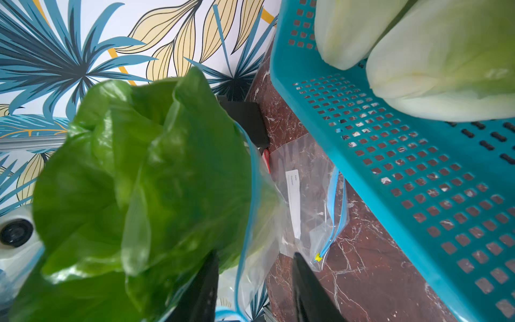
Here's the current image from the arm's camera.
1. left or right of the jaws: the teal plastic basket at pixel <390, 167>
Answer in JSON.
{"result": "right"}
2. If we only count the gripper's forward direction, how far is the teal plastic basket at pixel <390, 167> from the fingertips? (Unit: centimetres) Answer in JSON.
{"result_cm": 8.1}
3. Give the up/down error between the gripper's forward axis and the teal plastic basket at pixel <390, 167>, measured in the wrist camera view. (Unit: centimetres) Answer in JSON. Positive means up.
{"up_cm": 0.8}
